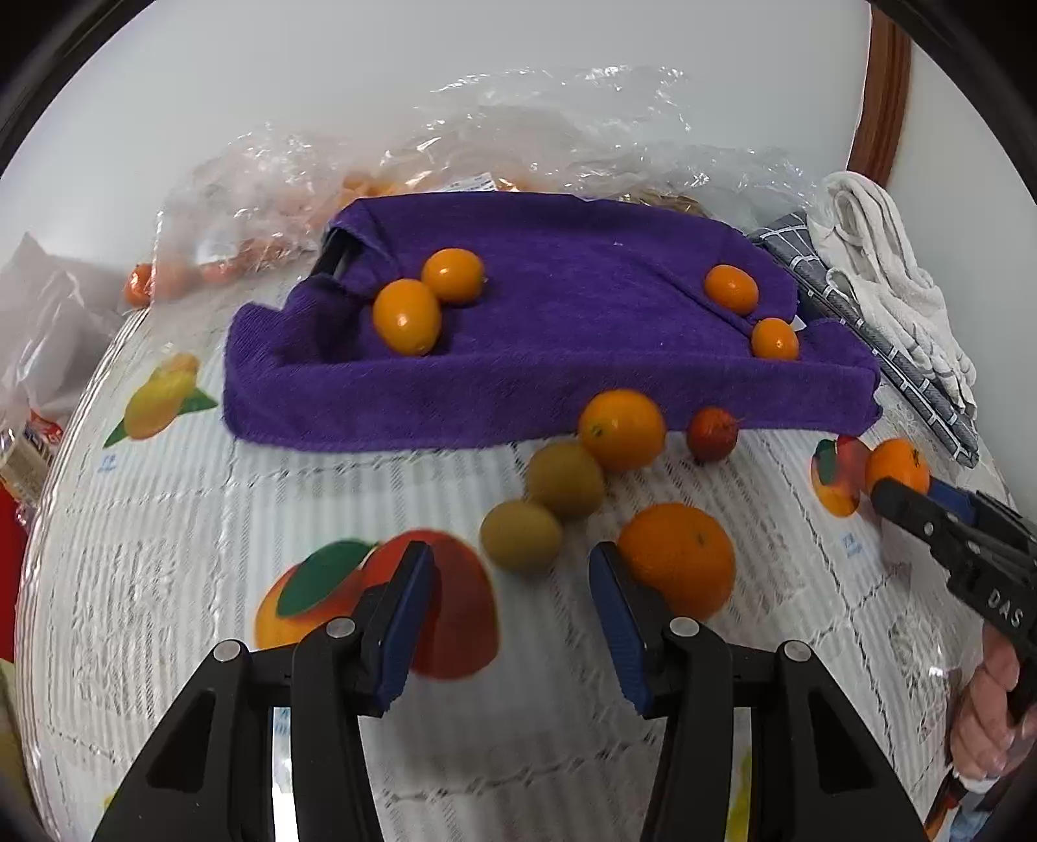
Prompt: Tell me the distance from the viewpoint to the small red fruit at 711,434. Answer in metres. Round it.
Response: 0.15m

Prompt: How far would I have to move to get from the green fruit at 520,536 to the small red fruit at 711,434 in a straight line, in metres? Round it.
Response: 0.09m

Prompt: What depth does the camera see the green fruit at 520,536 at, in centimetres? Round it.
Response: 12cm

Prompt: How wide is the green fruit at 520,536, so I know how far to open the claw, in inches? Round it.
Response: 1in

